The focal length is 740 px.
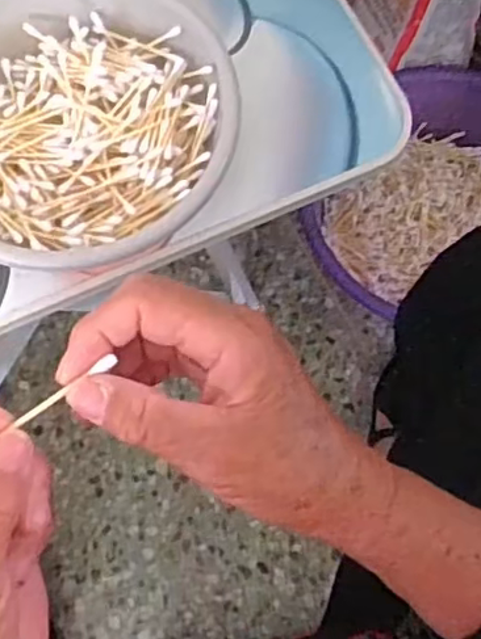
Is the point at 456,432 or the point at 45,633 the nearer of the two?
the point at 45,633

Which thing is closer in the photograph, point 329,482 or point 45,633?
point 329,482

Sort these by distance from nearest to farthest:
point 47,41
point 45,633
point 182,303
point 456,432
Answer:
point 182,303 → point 45,633 → point 47,41 → point 456,432

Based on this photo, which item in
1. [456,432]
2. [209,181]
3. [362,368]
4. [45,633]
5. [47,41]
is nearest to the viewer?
[45,633]

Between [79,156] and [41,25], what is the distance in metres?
0.097

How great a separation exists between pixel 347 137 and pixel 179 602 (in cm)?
61.5

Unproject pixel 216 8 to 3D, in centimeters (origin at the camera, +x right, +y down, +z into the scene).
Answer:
(-1.7, -22.1, 50.8)

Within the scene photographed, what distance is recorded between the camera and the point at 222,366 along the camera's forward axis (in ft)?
0.862

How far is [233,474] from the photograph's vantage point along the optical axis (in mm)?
257

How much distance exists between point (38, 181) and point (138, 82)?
0.087 meters

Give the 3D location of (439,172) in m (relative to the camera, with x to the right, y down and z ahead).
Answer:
(0.269, -0.199, 0.987)

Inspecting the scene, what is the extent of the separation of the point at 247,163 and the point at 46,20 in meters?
0.157

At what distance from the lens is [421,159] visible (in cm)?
99.3

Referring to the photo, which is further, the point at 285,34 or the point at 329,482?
the point at 285,34

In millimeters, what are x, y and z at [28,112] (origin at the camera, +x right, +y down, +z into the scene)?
(-131, -128, 446)

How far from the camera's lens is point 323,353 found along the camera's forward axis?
971mm

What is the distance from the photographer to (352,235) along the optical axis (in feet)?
3.125

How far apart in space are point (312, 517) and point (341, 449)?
2.6 centimetres

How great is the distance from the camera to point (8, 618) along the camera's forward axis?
271 mm

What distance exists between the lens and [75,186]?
17.20 inches

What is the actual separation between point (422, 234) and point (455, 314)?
1.385ft

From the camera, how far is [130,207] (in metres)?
0.423

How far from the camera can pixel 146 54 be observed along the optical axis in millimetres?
459
